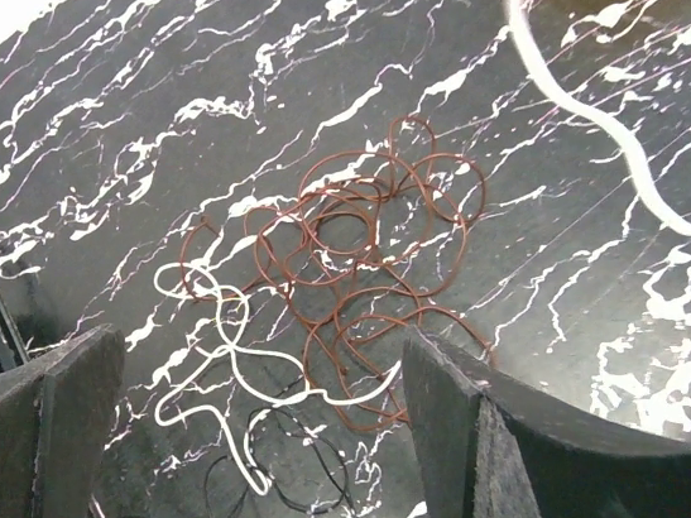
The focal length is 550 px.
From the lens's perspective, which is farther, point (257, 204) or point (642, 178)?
point (257, 204)

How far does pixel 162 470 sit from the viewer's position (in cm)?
31.1

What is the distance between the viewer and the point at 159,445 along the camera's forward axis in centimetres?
31.7

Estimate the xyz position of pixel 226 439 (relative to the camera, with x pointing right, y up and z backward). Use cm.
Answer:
(-7.0, -10.5, -31.1)

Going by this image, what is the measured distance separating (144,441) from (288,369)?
0.327 ft

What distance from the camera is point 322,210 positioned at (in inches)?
14.13

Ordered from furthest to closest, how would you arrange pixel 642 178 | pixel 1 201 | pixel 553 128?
pixel 1 201
pixel 553 128
pixel 642 178

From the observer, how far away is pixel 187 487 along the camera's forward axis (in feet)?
0.996

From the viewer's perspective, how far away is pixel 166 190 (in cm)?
39.6

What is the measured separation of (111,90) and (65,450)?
0.422m

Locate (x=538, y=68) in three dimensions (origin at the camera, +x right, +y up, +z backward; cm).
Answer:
(12.4, 12.3, -37.1)

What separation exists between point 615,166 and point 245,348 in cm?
24.2

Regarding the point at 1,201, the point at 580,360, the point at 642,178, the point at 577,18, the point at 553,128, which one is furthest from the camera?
the point at 1,201

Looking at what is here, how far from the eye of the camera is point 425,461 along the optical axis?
0.127 metres

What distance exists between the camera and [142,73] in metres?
0.453

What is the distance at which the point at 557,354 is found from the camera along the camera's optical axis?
29.6 cm

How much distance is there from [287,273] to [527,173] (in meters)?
0.158

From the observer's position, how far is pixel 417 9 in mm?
414

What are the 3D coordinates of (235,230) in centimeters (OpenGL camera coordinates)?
(-7.6, 1.9, -36.8)

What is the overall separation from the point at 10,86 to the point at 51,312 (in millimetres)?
254

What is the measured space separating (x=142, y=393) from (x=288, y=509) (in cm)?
11.9

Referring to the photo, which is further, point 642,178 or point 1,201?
point 1,201

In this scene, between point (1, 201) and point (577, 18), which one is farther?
point (1, 201)
